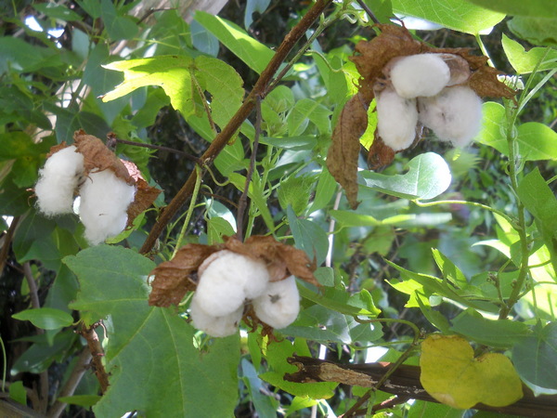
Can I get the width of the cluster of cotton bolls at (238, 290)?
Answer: About 4.1 centimetres
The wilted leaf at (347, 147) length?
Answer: About 4.7 centimetres
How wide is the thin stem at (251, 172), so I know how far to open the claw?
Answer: About 0.2 centimetres
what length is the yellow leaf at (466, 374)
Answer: About 4.8 centimetres
